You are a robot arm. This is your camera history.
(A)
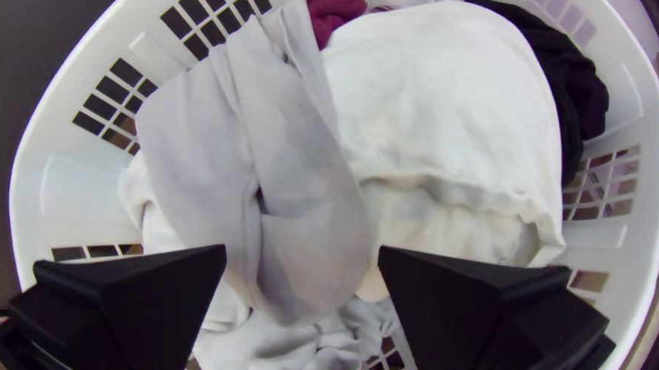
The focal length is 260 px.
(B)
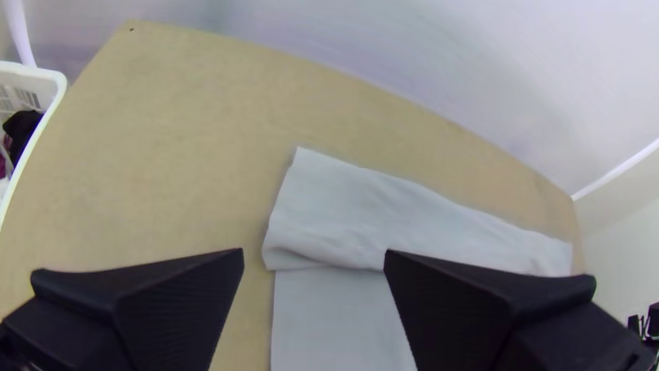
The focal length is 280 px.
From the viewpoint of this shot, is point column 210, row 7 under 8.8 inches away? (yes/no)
no
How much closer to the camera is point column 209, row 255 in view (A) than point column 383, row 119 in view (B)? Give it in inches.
12.3 inches
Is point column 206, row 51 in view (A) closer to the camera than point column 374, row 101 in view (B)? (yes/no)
yes
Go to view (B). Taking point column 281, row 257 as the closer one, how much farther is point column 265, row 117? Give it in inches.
2.5 inches
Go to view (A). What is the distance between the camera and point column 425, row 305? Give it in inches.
2.9 inches
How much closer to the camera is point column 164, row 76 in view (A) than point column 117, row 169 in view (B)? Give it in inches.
1.3 inches
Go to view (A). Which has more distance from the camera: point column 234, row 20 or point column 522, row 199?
point column 234, row 20
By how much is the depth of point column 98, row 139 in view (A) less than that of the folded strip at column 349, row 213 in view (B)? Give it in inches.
5.3 inches
